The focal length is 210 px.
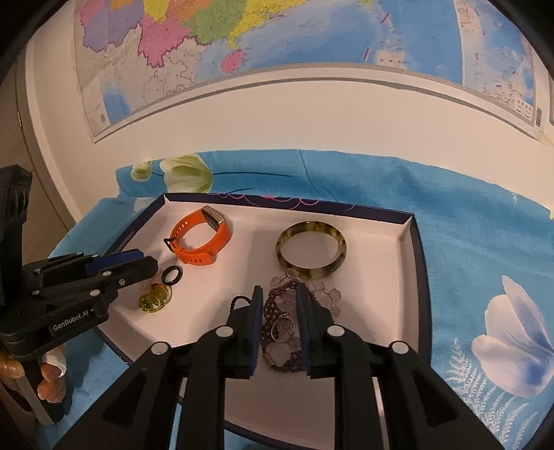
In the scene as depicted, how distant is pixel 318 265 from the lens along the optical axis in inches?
6.81

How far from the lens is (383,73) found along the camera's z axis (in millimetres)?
154

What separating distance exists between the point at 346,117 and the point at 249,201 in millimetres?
150

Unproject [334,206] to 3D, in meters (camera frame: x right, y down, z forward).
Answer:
(0.051, -0.030, 0.188)

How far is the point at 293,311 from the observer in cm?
13.5

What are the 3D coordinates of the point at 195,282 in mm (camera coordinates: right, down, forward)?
(-75, 39, 178)

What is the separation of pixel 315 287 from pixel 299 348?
0.155 feet

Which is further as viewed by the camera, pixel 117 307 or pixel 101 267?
pixel 117 307

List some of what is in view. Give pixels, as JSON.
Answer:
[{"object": "silver ring", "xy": [282, 328]}, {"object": "bangle", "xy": [311, 254]}, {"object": "dark beaded bracelet", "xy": [273, 311]}]

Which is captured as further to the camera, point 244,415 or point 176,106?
point 176,106

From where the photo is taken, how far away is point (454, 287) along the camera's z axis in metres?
0.132

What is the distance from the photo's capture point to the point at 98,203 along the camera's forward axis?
364 millimetres

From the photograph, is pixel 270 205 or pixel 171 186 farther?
pixel 171 186

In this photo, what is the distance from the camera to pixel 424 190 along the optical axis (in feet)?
0.664

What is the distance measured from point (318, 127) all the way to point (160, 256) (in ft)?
0.777

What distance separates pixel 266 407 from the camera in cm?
10.0

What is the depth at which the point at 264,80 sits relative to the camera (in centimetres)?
20.5

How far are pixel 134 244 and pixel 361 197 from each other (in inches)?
11.00
